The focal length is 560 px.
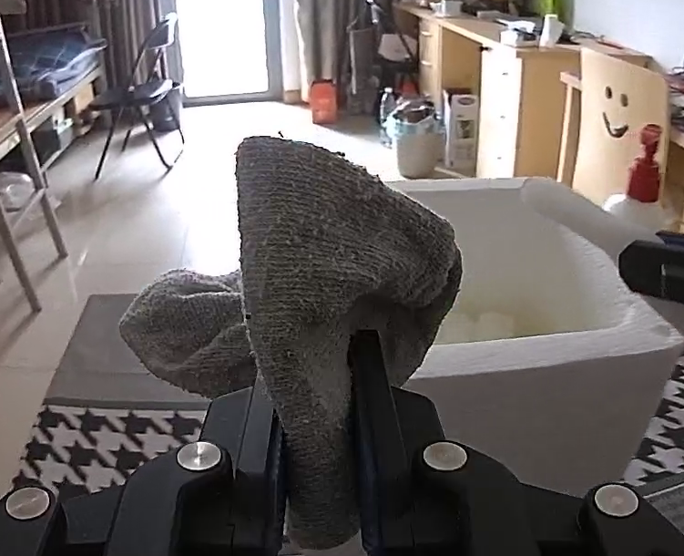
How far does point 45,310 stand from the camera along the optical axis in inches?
67.66

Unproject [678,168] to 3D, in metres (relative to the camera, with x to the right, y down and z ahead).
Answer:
(0.718, -0.209, 1.020)

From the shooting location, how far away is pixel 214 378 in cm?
12.4

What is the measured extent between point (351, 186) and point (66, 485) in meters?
0.34

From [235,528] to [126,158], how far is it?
3163 mm

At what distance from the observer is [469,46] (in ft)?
8.04

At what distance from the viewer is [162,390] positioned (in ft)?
1.37

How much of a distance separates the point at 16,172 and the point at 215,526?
8.108 feet

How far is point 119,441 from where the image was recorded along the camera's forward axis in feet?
1.22

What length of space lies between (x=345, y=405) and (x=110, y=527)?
0.149 feet

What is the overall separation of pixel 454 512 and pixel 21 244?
2.42 m

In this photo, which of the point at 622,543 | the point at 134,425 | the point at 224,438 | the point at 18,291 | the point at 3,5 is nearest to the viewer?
the point at 622,543

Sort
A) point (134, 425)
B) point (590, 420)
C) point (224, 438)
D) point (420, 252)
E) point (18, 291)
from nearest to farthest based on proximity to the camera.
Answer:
point (224, 438), point (420, 252), point (590, 420), point (134, 425), point (18, 291)

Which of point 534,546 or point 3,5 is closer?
point 534,546

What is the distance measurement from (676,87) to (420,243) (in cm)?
150.9

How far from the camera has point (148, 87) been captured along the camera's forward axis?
2811mm

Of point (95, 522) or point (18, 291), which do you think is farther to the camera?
point (18, 291)

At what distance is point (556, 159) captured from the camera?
1886mm

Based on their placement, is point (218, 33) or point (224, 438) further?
point (218, 33)

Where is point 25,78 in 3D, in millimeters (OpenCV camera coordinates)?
(-1690, -1018, 2511)

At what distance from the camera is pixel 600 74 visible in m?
1.18

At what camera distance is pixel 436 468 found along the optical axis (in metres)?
0.08

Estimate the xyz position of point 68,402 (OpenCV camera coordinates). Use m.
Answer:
(-0.213, 0.104, 0.400)
